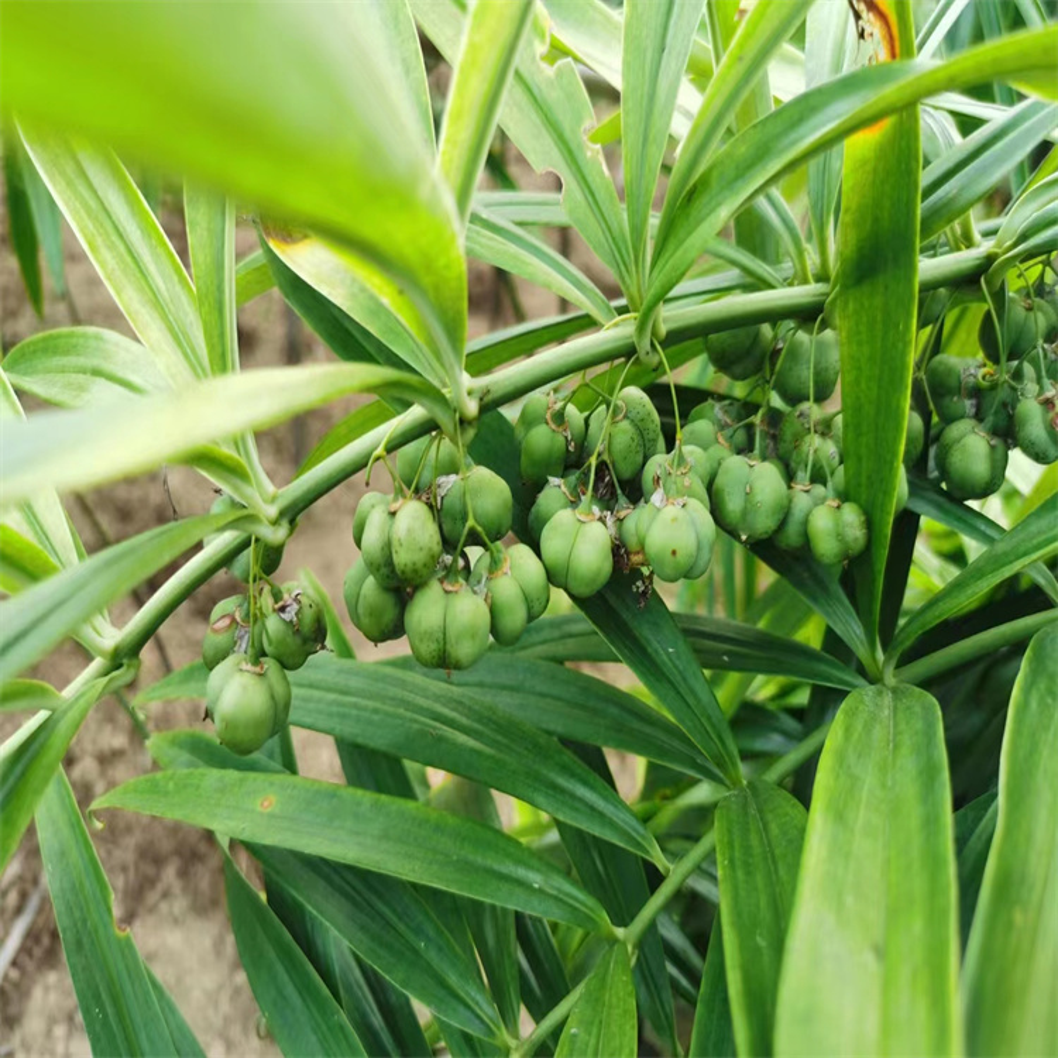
Q1. What depth does the camera see the lanceolate leaf at (364, 837) at? Round it. Say it as you would aloud.
A1. twenty-four centimetres

Q2. Compute the depth of the green leaf at (862, 308) in camera coordinates. Round it. Say it as you would aloud.
A2. twenty-three centimetres

Q3. Quick one: depth of the unripe green fruit at (247, 701)? Round it. Say it as you would aloud.
A3. twenty-two centimetres

Q4. What distance separates the cluster of green berries at (256, 648) from the camera? Round it. Say it as you would aloud.
A4. twenty-three centimetres

